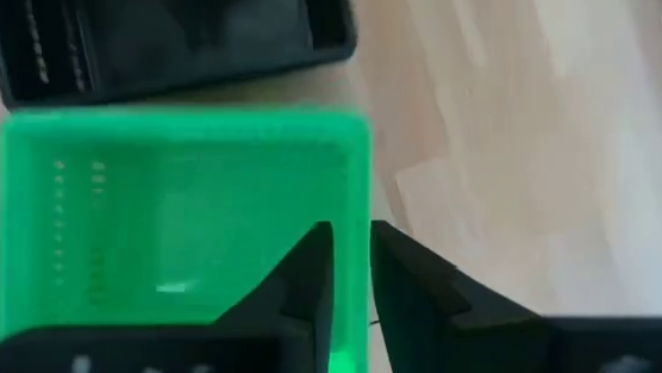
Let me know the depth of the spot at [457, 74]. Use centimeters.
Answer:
Around 27 centimeters
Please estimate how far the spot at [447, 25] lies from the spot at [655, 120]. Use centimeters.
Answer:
Around 16 centimeters
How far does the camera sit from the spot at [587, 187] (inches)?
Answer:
Around 11 inches
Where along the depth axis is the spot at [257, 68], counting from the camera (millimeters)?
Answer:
Around 175 millimeters
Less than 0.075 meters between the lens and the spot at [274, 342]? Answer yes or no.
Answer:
Yes
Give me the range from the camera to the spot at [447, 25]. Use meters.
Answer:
Around 0.26 meters
